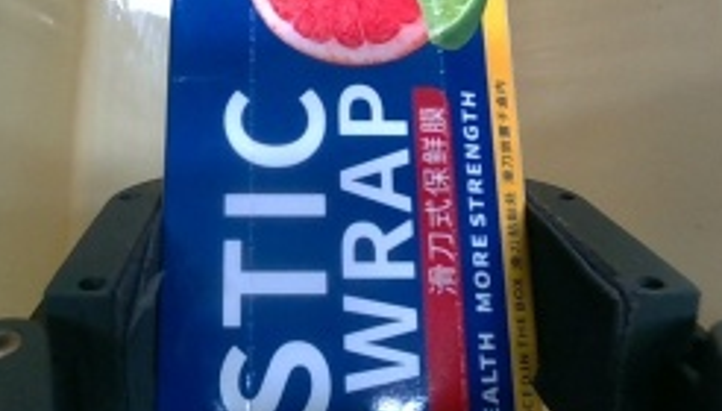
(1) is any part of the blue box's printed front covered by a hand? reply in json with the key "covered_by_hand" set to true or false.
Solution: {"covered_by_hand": false}
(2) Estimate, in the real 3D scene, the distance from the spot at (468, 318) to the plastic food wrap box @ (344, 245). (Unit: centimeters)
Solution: 2.0cm.
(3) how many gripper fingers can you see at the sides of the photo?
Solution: there are two gripper fingers.
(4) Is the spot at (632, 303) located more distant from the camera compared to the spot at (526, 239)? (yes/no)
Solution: No.
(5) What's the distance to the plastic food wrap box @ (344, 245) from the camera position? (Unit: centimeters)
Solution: 8.9cm.
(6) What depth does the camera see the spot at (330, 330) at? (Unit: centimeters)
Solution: 8.7cm.
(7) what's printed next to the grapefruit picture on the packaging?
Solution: a piece of green lime is printed next to the grapefruit.
